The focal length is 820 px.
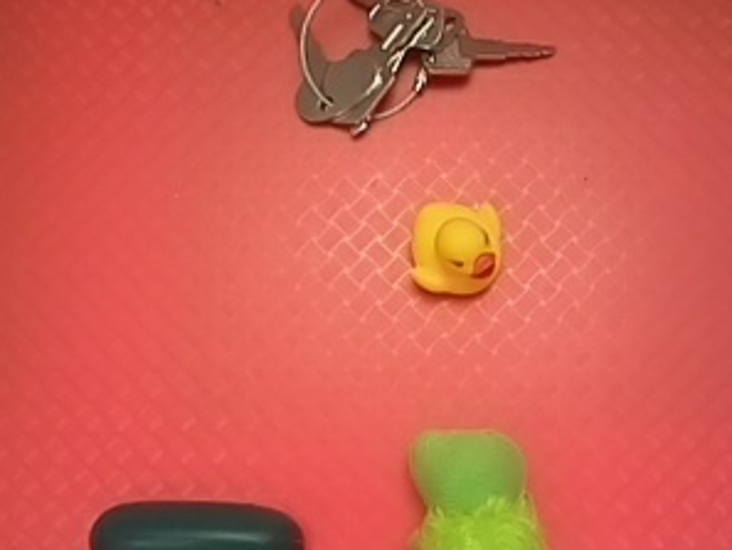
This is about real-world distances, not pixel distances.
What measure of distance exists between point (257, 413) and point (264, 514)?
37mm

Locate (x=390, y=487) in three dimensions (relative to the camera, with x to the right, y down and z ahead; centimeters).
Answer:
(0.8, 7.4, 27.9)

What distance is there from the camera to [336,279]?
293 mm

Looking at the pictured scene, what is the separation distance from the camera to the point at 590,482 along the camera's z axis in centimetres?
27.6

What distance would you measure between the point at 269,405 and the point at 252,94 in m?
0.12

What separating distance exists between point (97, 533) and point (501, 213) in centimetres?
17.9

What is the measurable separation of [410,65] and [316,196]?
0.195 feet

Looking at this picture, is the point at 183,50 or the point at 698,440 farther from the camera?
the point at 183,50

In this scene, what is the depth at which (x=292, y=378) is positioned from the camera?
288 mm

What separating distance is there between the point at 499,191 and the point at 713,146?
80mm

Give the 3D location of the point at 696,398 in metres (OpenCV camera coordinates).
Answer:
(0.116, 0.042, 0.279)

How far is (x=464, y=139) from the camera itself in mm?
301

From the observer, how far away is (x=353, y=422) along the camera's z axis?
0.28 meters

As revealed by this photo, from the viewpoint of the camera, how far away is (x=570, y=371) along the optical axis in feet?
0.93

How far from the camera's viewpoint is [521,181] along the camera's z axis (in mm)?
297

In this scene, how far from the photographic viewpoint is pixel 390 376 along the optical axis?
0.29 meters

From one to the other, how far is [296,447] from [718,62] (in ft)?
0.68

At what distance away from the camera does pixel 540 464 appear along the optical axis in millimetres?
278

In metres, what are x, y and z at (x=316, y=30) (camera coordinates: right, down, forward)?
(-0.018, -0.091, 0.312)
